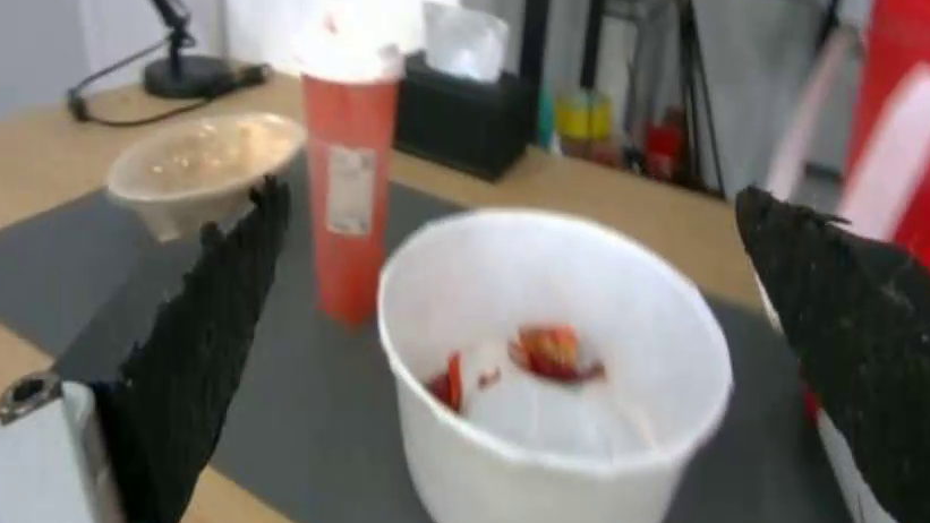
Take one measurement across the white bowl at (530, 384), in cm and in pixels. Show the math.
True span ≈ 19.7 cm
Edge pixels: (397, 384), (731, 384)
Span in pixels = 731 - 397 = 334 px
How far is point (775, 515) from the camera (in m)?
0.378
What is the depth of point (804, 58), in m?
2.533
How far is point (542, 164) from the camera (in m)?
0.835
